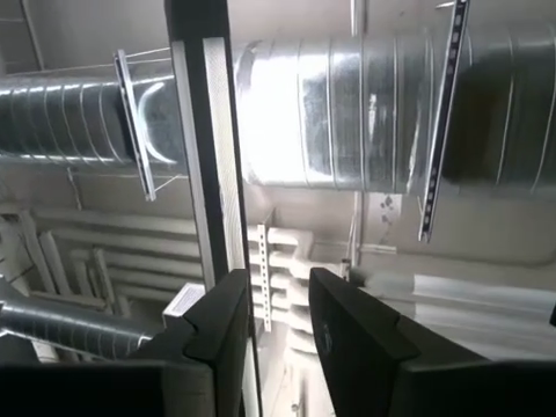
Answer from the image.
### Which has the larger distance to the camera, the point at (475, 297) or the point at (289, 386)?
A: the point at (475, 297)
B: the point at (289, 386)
B

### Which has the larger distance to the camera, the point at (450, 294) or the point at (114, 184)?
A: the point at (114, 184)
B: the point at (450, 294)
A

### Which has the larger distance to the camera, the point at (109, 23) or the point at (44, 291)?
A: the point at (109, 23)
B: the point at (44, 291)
B

